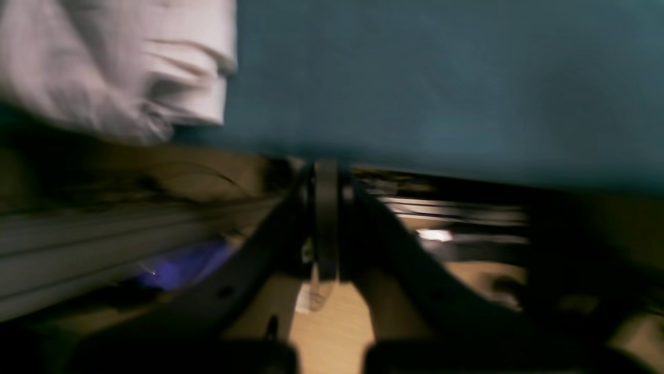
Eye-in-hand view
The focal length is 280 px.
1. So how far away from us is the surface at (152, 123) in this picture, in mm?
230 mm
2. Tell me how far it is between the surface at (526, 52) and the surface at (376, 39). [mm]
99 mm
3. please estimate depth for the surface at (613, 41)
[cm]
17.8 cm
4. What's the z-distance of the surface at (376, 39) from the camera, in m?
0.198 m
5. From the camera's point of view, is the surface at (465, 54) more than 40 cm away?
No
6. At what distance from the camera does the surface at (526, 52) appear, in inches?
7.4 in
